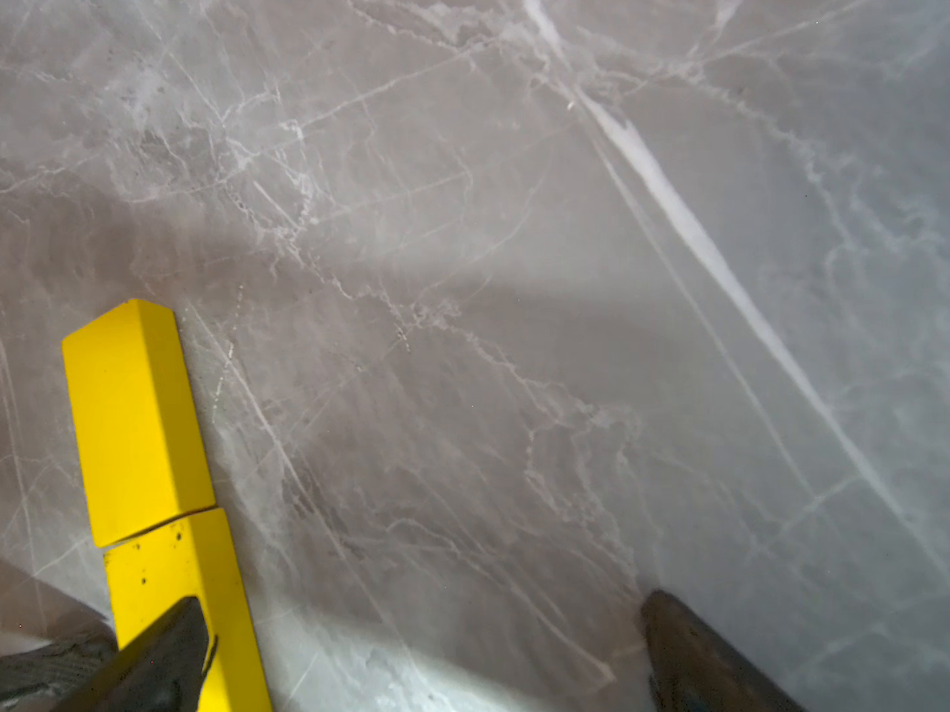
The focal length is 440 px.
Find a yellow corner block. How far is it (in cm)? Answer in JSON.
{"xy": [143, 461], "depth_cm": 12.3}
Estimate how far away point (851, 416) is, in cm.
9.5
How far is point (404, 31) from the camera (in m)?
0.136
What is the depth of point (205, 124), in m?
0.152
